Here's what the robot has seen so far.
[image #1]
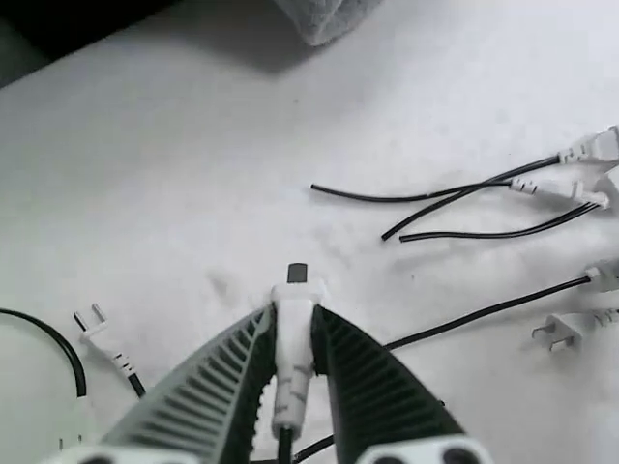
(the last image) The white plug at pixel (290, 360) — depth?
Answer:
0.118 meters
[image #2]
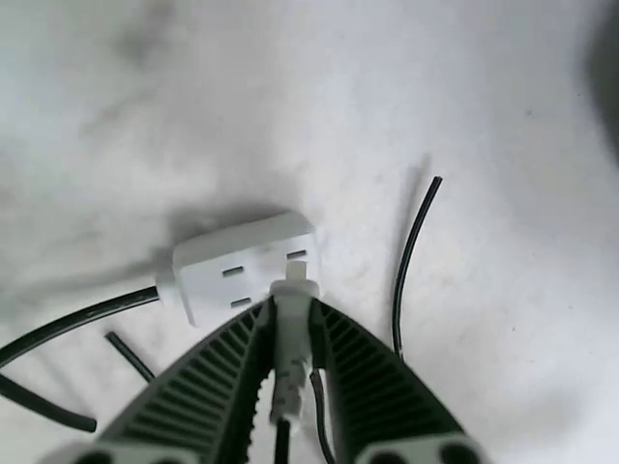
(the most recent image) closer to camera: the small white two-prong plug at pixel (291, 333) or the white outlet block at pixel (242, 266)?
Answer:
the small white two-prong plug
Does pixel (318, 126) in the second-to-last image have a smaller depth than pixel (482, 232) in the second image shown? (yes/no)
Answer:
no
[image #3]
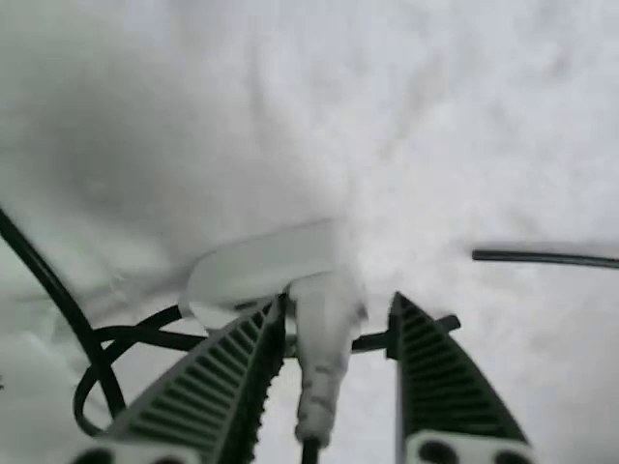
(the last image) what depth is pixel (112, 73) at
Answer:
0.095 meters
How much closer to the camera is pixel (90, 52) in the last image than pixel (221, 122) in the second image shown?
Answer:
0.057 meters
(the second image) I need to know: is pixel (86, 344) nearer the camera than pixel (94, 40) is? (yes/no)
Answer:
no
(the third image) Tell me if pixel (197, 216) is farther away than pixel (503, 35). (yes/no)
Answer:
yes
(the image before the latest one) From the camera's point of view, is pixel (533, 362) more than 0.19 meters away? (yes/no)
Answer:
yes
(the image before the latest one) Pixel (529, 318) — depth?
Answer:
0.224 meters
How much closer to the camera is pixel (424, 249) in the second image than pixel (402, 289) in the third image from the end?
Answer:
0.062 meters
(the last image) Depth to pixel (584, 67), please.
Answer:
0.091 meters
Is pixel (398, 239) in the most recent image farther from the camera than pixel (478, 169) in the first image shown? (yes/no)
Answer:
no
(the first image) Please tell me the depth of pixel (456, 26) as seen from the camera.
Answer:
0.268 meters
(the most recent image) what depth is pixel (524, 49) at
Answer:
0.090 meters
